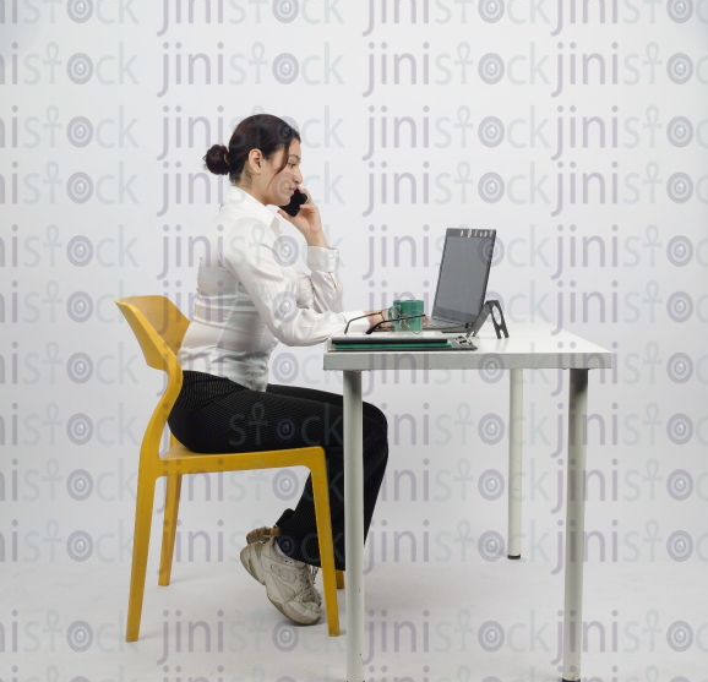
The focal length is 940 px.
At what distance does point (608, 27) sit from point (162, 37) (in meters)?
1.70

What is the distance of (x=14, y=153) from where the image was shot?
3611mm

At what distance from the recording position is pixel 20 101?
3587 millimetres

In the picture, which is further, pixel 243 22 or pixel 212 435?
pixel 243 22

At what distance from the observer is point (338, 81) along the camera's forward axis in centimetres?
357

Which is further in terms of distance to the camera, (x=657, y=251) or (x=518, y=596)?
(x=657, y=251)

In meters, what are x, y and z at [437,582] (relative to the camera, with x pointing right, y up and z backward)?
(0.23, -0.67, -2.61)

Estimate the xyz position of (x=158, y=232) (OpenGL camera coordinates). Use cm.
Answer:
(-74, 41, -357)

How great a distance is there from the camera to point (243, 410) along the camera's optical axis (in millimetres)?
2187

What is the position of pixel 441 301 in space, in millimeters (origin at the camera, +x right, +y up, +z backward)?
(241, 108, -2577)

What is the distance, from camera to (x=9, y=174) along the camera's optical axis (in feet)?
11.9

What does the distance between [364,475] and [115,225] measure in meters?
1.81

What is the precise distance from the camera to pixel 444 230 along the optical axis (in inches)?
141

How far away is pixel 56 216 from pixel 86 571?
1.50m

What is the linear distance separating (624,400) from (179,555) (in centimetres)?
183

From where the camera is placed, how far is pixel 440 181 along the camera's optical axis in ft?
11.8

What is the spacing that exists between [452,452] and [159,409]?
1.56 metres

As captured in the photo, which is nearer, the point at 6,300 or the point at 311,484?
the point at 311,484

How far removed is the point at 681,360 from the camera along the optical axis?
368 cm

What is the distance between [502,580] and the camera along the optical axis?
8.54 ft

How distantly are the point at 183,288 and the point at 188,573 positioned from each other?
1235 millimetres
